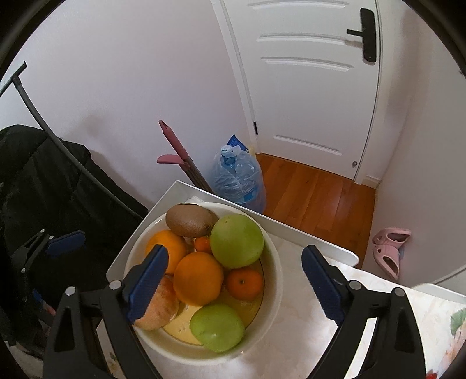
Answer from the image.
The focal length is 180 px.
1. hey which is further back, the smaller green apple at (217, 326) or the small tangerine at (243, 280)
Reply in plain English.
I'd go with the small tangerine.
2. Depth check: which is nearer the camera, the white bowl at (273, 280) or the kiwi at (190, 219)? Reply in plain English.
It's the white bowl.
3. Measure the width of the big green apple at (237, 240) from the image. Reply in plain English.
Around 54 mm, I'd say.
